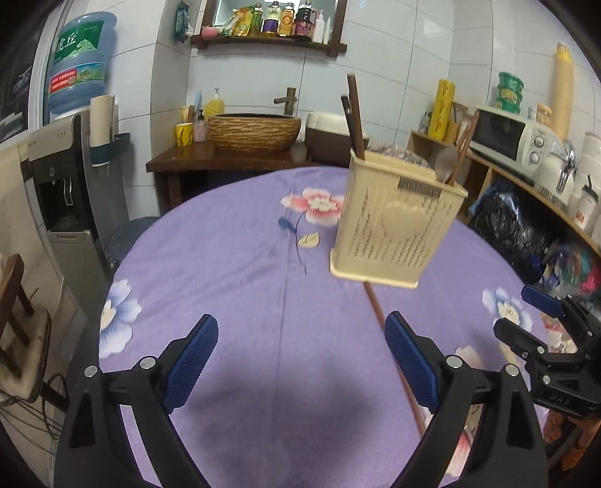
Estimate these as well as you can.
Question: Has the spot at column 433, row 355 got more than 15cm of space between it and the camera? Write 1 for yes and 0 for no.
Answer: 0

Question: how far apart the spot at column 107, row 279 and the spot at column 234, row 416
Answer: It's about 87.9cm.

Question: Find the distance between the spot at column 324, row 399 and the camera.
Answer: Somewhere near 17.0cm.

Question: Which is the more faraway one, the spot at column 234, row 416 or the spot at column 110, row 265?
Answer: The spot at column 110, row 265 is further.

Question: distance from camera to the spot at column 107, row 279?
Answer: I'd estimate 66.7cm.

